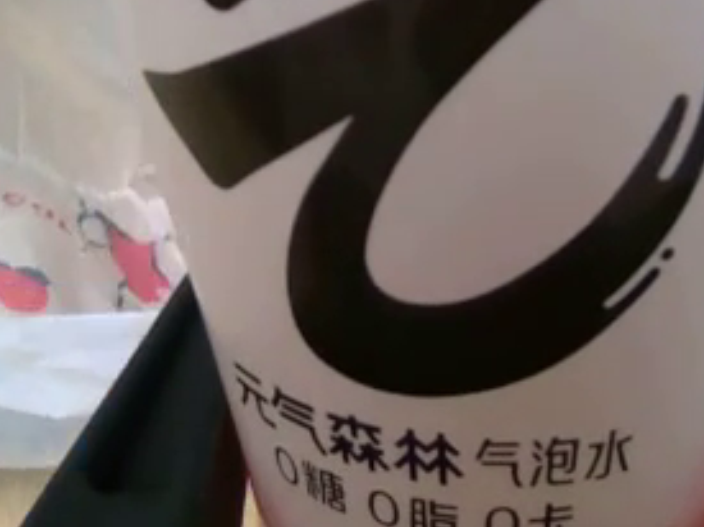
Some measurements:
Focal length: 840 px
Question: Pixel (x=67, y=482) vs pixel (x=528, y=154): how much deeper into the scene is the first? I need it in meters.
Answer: 0.021 meters

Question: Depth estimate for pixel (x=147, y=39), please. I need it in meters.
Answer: 0.064 meters

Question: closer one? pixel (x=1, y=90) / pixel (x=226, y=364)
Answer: Pixel (x=226, y=364)

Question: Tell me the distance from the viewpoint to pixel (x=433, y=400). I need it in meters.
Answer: 0.069 meters

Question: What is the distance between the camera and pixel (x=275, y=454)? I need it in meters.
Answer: 0.082 meters

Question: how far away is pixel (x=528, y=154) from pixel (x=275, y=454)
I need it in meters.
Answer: 0.041 meters

